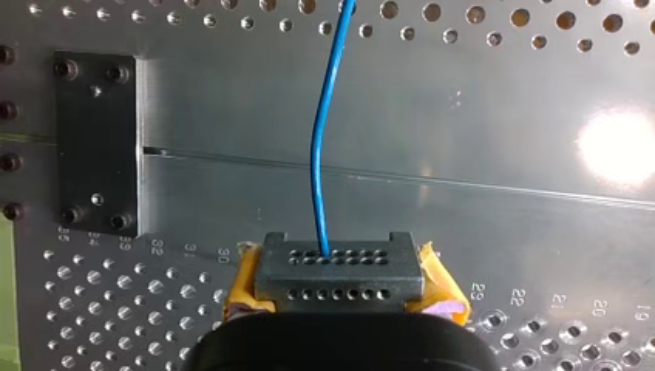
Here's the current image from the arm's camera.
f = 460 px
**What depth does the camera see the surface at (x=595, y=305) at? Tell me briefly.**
23.5 centimeters, roughly.

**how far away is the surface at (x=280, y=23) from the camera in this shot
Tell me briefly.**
Maybe 23.2 centimeters.

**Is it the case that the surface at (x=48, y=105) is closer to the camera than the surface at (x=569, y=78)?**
no

